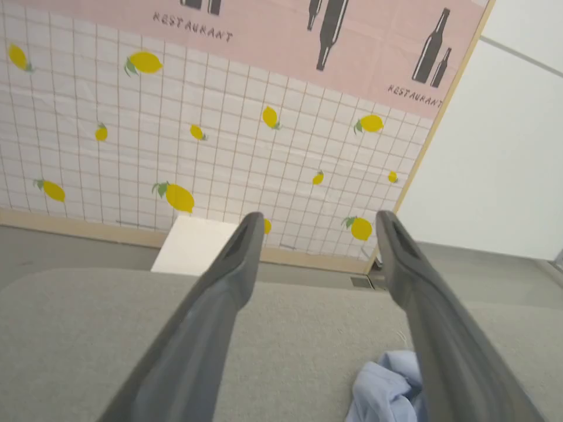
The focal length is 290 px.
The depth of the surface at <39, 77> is 25.8 in.
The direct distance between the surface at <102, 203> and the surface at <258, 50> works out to 23.0 in.
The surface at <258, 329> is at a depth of 14.2 in.
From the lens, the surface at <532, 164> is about 39.6 in away.
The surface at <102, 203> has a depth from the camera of 32.6 in.
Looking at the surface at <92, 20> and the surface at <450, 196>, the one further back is the surface at <450, 196>.
